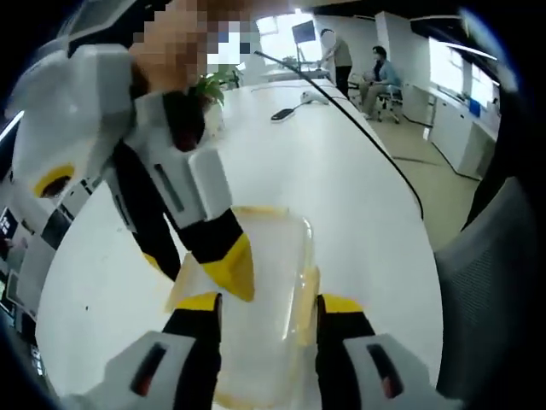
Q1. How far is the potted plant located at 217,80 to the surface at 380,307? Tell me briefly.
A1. Just about 63.3 centimeters.

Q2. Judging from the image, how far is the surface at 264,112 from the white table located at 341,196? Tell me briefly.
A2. Around 54.0 centimeters, point to point.

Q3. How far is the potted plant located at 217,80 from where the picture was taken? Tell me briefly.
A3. 42.2 centimeters.

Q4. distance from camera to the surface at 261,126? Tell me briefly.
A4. Maybe 52.8 centimeters.

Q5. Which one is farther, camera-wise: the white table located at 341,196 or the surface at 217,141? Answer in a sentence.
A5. I think the surface at 217,141.

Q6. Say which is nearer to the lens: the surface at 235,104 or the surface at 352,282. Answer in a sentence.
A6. That would be the surface at 352,282.

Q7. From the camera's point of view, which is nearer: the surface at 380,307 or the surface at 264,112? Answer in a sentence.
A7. The surface at 380,307 is in front.

